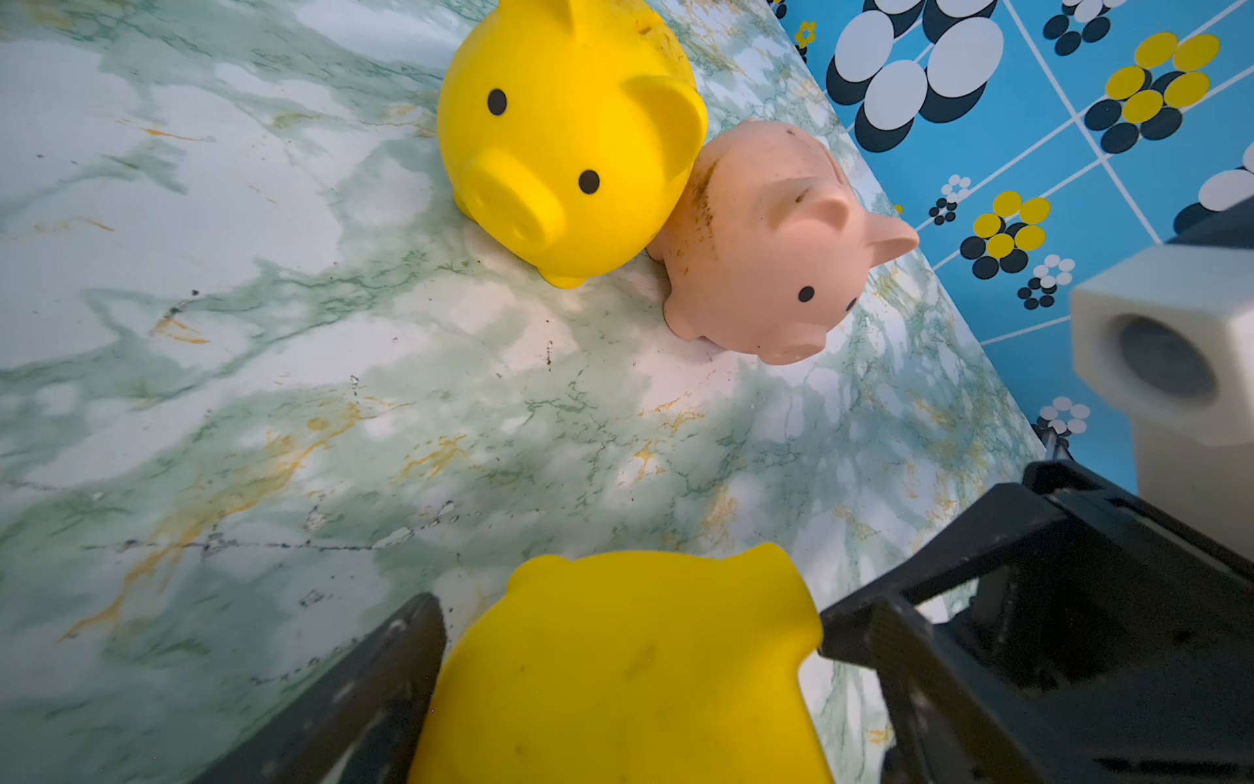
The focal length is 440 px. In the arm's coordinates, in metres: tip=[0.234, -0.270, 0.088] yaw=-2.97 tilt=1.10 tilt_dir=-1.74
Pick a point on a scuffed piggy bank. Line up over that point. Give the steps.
Scuffed piggy bank: pixel (572, 110)
Going straight down, the gripper lands at: (524, 629)
Offset right in the image ≈ -0.033 m (as if seen from straight overhead; perspective puts the point's pixel right of the landing spot)
Offset up in the image ≈ 0.135 m
Image right, in the arm's axes = (cos(yaw), sin(yaw)) = (cos(-2.97), sin(-2.97)) = (-0.985, -0.171)
Image up, in the arm's axes = (-sin(yaw), cos(yaw)) = (0.171, -0.985)
Move = offset right × image right + offset up × image up = -0.033 × (-0.985, -0.171) + 0.135 × (0.171, -0.985) = (0.056, -0.127) m
Goal = tip + move = (0.234, -0.270) + (0.056, -0.127) = (0.290, -0.397) m
Length of the move = √(0.056² + (-0.127)²) = 0.139 m
Already lined up (within 0.02 m)? 0.139 ≥ 0.02, so no
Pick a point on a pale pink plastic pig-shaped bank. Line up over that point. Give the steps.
Pale pink plastic pig-shaped bank: pixel (768, 243)
Going straight down, the gripper lands at: (524, 629)
Offset right in the image ≈ 0.060 m
Offset up in the image ≈ 0.135 m
Image right, in the arm's axes = (cos(yaw), sin(yaw)) = (cos(-2.97), sin(-2.97)) = (-0.985, -0.171)
Image up, in the arm's axes = (-sin(yaw), cos(yaw)) = (0.171, -0.985)
Move = offset right × image right + offset up × image up = 0.060 × (-0.985, -0.171) + 0.135 × (0.171, -0.985) = (-0.036, -0.143) m
Goal = tip + move = (0.234, -0.270) + (-0.036, -0.143) = (0.198, -0.413) m
Length of the move = √((-0.036)² + (-0.143)²) = 0.147 m
Already lined up (within 0.02 m)? 0.147 ≥ 0.02, so no
